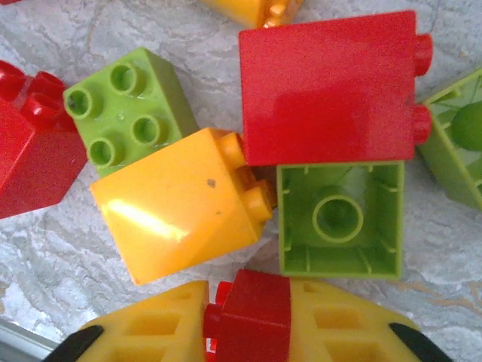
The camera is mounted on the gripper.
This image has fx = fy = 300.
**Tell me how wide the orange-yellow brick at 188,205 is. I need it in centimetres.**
~4 centimetres

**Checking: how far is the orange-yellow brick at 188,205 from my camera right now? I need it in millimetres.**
~76 millimetres

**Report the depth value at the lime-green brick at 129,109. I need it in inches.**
~3 inches

